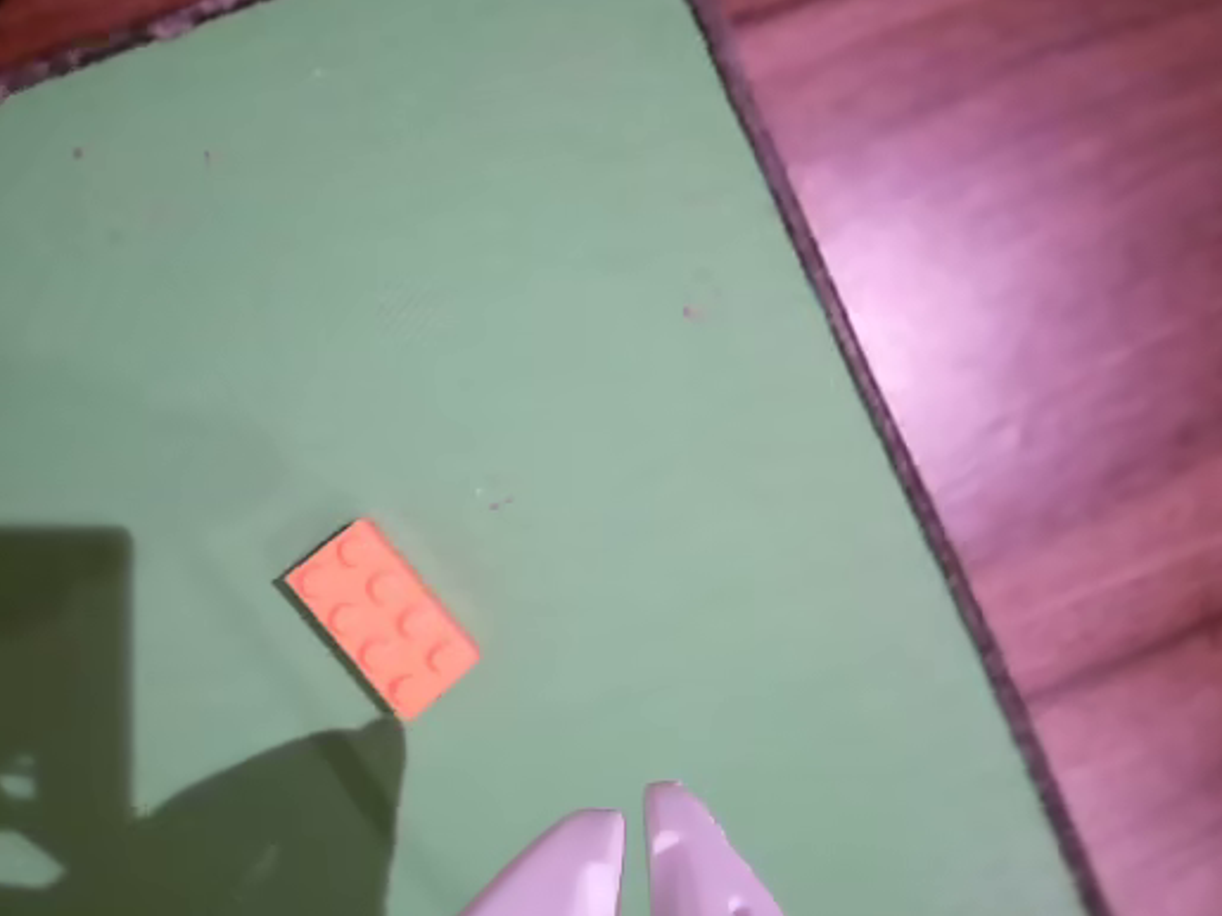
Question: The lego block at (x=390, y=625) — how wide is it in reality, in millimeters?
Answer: 19 mm

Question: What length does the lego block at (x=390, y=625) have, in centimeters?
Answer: 3.5 cm

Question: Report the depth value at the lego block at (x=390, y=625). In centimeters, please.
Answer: 15.4 cm

